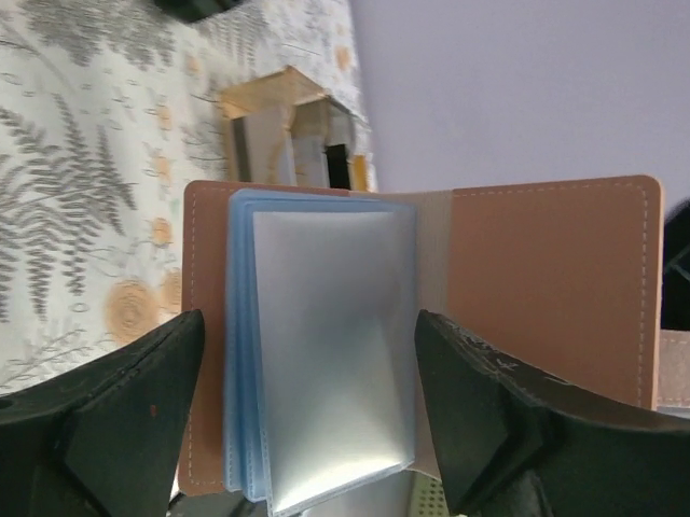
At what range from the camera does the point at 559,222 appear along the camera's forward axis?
0.449 feet

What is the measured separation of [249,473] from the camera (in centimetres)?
13.3

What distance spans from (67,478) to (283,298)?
81 mm

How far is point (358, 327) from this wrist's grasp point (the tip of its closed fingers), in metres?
0.016

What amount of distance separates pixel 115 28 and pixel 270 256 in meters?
0.215

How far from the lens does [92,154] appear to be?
0.780 ft

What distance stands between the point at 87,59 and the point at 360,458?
0.794 ft

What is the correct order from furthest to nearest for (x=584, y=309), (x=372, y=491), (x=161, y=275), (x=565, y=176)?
(x=565, y=176), (x=372, y=491), (x=161, y=275), (x=584, y=309)

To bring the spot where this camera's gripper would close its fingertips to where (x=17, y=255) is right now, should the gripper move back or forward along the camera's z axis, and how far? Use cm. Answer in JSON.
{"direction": "forward", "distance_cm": 4.5}

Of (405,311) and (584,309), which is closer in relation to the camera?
(584,309)

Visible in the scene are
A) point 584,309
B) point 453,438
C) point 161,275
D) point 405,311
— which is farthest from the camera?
point 161,275

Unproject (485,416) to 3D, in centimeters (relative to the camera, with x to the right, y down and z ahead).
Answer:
(2.7, 3.0, 9.0)

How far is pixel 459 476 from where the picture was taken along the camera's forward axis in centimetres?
10.5

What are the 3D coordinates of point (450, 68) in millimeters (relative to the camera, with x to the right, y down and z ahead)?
(175, -320, 791)

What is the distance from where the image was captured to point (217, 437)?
143 millimetres

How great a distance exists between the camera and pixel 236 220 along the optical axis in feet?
0.444

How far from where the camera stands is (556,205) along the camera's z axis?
0.451 ft

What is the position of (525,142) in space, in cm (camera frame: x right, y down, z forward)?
(29.7, -19.2, 78.5)

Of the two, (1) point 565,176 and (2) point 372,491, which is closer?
(2) point 372,491

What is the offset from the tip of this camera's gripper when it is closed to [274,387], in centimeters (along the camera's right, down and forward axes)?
(-1.0, 1.8, -1.2)

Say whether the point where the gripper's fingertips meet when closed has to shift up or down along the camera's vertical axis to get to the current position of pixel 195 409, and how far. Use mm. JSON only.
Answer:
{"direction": "down", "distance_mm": 27}

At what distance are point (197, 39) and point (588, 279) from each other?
1.068 feet

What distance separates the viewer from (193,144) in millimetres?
326

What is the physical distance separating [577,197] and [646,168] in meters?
0.742

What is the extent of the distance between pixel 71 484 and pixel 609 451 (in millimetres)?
72

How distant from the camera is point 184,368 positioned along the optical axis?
12.2 centimetres

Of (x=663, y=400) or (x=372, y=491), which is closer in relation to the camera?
(x=663, y=400)
